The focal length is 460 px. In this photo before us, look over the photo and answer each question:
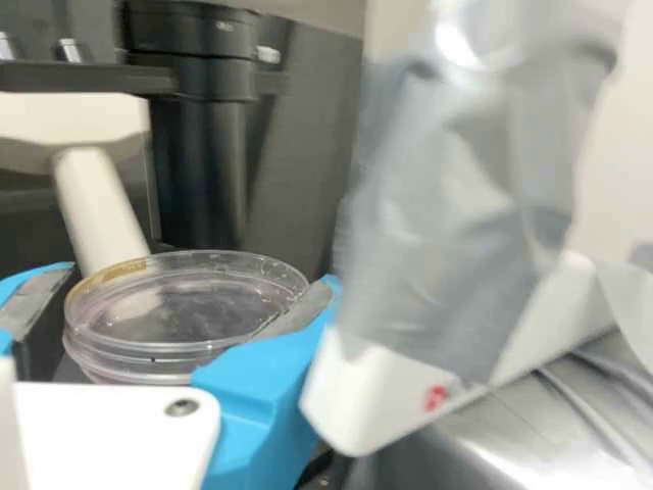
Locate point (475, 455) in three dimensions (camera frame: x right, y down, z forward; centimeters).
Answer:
(3.0, 4.3, 9.4)

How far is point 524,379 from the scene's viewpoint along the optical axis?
4.68 inches

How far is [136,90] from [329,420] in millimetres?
147

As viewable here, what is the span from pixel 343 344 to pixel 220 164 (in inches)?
5.47

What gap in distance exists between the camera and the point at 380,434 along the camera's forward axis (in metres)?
0.087

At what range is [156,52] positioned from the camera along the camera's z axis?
0.588 feet

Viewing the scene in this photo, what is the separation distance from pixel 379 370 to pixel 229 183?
0.145 meters

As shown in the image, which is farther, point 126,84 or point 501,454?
point 126,84

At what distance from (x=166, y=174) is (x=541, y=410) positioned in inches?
6.58

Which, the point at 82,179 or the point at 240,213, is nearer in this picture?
the point at 240,213

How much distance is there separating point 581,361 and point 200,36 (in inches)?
6.67

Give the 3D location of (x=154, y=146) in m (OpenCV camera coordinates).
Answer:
(-0.074, -0.042, 0.200)

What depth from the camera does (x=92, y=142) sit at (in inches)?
13.66

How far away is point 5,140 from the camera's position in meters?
0.320

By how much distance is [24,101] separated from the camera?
0.330 m

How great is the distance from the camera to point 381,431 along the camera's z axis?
0.285ft

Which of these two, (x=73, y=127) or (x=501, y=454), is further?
(x=73, y=127)

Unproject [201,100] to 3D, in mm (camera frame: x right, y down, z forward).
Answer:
(-51, -58, 187)

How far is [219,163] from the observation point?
0.661 feet

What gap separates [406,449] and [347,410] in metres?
0.030

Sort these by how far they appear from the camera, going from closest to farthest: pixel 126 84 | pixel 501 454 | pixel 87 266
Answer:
pixel 501 454 → pixel 126 84 → pixel 87 266

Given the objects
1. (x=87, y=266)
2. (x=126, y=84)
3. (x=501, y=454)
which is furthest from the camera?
(x=87, y=266)

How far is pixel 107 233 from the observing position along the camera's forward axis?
0.324 metres
